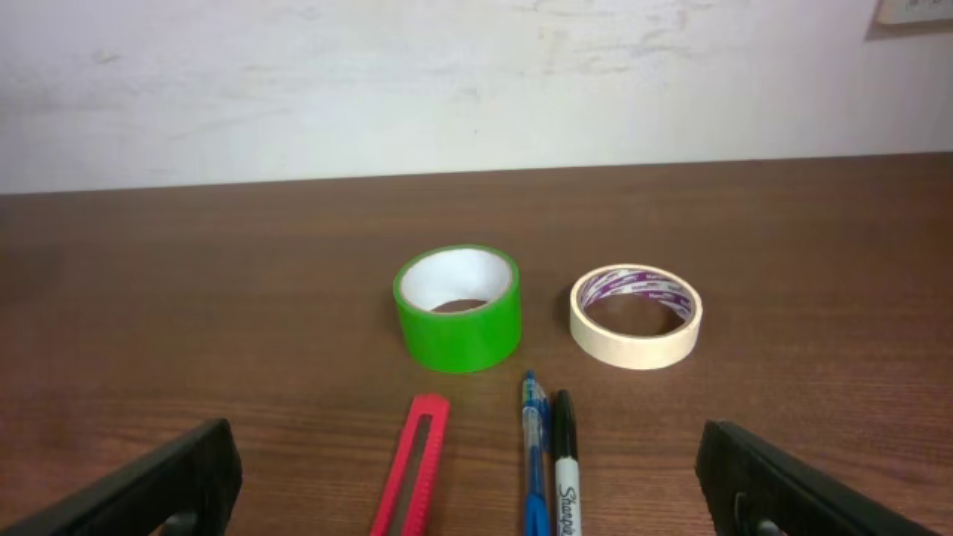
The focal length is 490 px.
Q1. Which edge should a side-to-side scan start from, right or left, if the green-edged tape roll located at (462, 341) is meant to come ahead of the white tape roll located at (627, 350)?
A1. left

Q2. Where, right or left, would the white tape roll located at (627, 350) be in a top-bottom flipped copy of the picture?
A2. right

